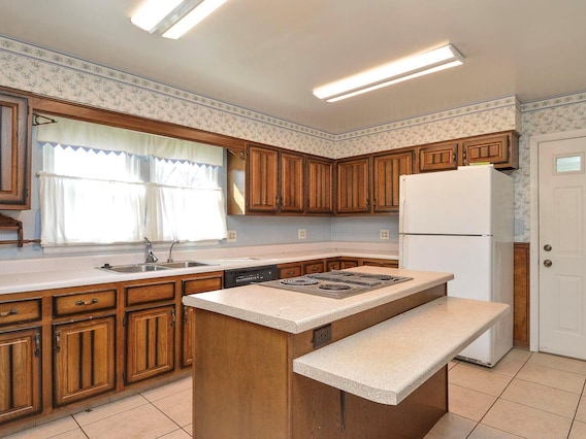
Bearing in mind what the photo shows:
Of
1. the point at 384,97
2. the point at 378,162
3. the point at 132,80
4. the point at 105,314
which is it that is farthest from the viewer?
the point at 378,162

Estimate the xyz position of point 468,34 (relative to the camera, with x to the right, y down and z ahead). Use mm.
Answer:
(1137, -1196, 2348)

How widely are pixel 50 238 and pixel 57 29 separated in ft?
4.70

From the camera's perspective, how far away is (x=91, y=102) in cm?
274

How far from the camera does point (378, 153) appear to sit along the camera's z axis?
4.38 meters

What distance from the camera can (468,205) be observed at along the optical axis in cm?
317

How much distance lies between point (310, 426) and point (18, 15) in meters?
2.71

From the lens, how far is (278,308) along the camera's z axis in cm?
145

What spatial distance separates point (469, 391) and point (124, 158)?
133 inches

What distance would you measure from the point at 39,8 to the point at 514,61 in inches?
124

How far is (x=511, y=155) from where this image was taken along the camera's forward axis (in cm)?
343

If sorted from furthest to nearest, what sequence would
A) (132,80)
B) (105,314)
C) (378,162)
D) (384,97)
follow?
(378,162), (384,97), (132,80), (105,314)

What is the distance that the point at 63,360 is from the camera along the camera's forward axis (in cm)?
229

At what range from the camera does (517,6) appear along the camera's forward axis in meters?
2.05

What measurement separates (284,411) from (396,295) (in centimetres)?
77

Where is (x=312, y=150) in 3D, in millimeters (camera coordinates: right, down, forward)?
(242, -867, 4611)

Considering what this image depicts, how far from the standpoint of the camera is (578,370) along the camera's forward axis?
311 cm

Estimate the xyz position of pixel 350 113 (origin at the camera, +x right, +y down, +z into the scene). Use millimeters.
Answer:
(639, -1178, 4061)

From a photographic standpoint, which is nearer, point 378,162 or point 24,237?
point 24,237

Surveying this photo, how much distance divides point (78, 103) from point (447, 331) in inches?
111

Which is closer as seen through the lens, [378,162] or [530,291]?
[530,291]

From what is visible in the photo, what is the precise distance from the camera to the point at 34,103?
2.47m

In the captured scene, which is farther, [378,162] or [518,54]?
[378,162]
